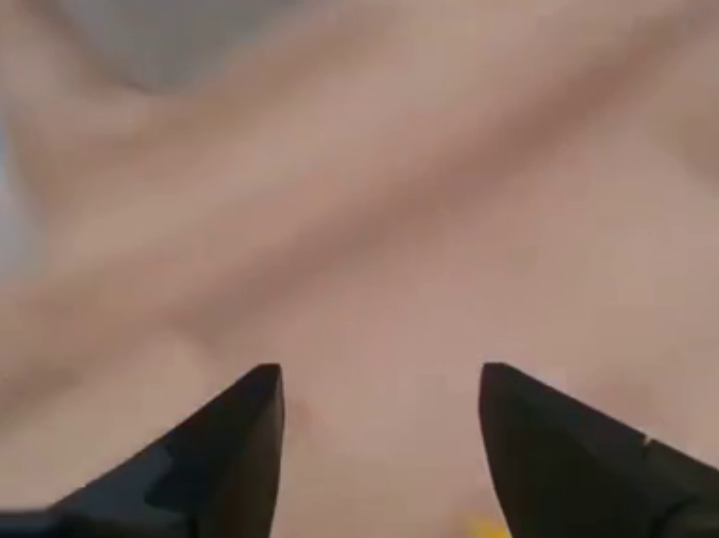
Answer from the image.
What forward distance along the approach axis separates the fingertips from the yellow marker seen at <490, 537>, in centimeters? Roughly 11.0 cm.
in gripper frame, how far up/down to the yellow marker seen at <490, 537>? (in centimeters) Move the gripper 13.1 cm down.
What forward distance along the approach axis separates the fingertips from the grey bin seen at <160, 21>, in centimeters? Roughly 22.0 cm.
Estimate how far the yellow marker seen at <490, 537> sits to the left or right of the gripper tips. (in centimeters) Around 5.7 cm right.
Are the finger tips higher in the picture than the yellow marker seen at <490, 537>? Yes.
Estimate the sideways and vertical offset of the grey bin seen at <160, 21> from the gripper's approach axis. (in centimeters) You'd move 9.2 cm left and 7.7 cm up.
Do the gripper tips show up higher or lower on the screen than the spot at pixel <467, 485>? In the shot, the gripper tips appear higher than the spot at pixel <467, 485>.
